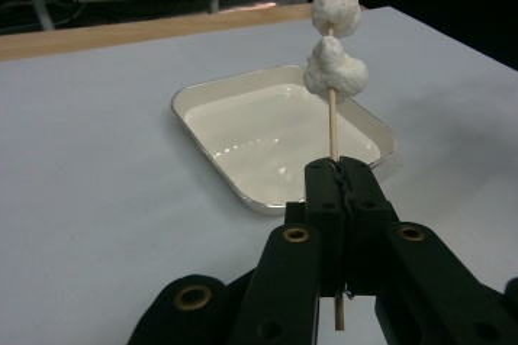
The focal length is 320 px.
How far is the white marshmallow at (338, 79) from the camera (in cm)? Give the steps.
True size ≈ 1.9 cm
Edge pixels: (311, 55), (355, 93)
Size in pixels = √((355 − 311)² + (93 − 55)²) = 58 px
Distance = focal length × true size ÷ size in pixels = 320 × 1.9 ÷ 58 = 10.5 cm
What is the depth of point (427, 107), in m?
0.351
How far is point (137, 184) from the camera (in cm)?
21.4
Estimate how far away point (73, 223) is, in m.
0.187
